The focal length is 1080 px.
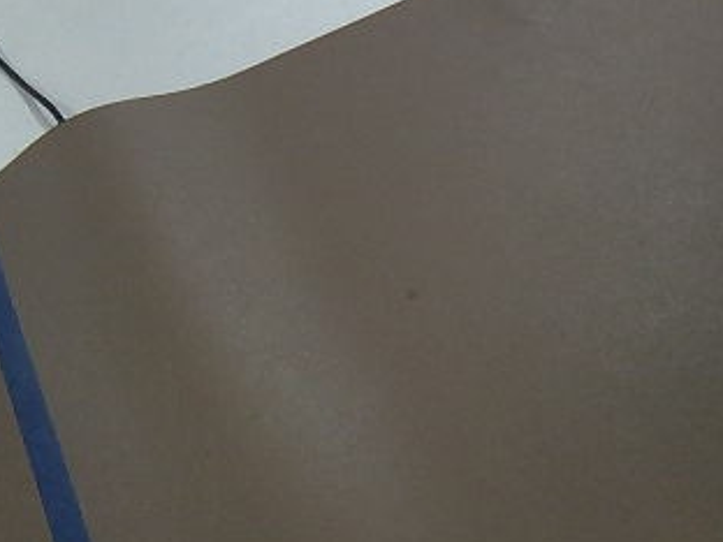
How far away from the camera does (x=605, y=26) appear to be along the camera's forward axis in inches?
14.88

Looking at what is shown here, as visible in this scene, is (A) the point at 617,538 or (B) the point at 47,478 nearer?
(A) the point at 617,538

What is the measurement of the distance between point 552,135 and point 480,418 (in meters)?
0.104

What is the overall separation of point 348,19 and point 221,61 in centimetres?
6.7

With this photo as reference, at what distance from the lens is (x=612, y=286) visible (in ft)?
1.049

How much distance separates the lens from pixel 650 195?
0.336 metres

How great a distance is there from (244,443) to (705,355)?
0.441 ft

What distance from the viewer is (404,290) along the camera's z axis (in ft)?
1.087

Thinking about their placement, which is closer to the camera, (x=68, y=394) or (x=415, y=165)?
(x=68, y=394)

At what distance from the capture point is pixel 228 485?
304mm

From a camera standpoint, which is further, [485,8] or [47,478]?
[485,8]

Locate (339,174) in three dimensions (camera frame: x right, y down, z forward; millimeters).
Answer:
(-7, -31, 362)

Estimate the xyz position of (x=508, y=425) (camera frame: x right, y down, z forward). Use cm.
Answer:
(4.1, 4.3, 30.0)

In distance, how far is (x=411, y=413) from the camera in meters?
0.307

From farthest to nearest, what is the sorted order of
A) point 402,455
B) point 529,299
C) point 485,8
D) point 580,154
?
1. point 485,8
2. point 580,154
3. point 529,299
4. point 402,455

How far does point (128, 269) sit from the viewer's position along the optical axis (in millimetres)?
354

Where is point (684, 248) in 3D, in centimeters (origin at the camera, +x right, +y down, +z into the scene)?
(9.7, -0.7, 32.3)

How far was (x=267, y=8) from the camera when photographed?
57.0cm

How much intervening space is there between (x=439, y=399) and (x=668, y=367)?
2.58 inches

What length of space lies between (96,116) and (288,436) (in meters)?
0.149

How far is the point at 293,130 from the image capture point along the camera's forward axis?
14.80 inches

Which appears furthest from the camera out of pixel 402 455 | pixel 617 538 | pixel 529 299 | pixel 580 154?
pixel 580 154

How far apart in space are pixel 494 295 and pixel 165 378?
103 mm
